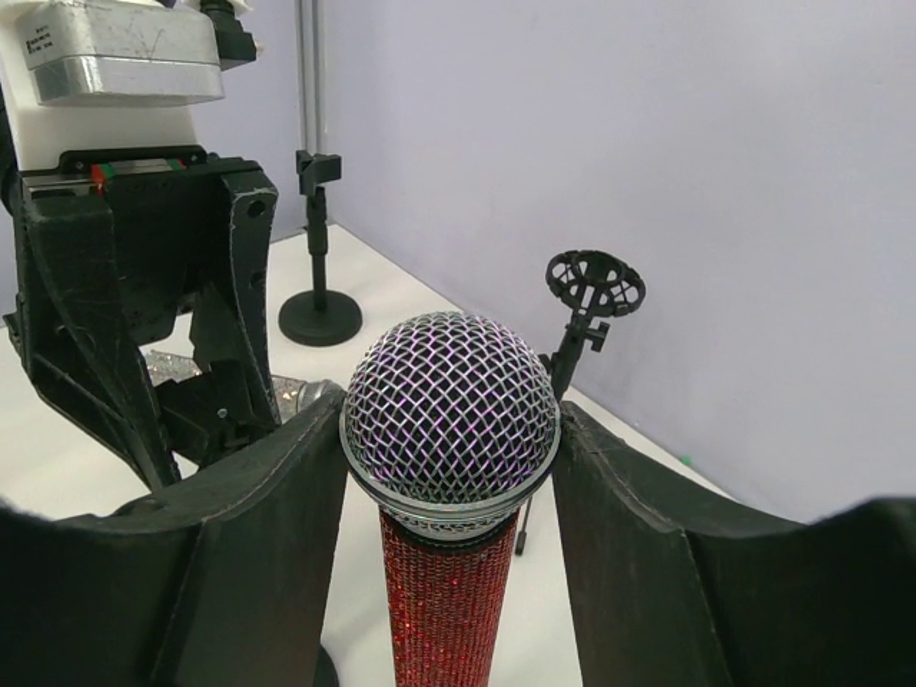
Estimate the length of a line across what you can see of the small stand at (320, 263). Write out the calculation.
Real size ≈ 23.4 cm
Edges: (320, 155), (320, 345)
Size in the image = 345 − 155 = 190 px
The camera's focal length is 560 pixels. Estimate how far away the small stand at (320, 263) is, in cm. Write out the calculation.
Distance from the camera = focal length × real size / size in the image = 560 × 23.4 / 190 = 69.0 cm
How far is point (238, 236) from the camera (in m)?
0.214
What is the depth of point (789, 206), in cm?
48.0
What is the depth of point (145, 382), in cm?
19.5
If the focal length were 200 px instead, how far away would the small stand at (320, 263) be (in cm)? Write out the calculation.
Distance from the camera = focal length × real size / size in the image = 200 × 23.4 / 190 = 24.6 cm
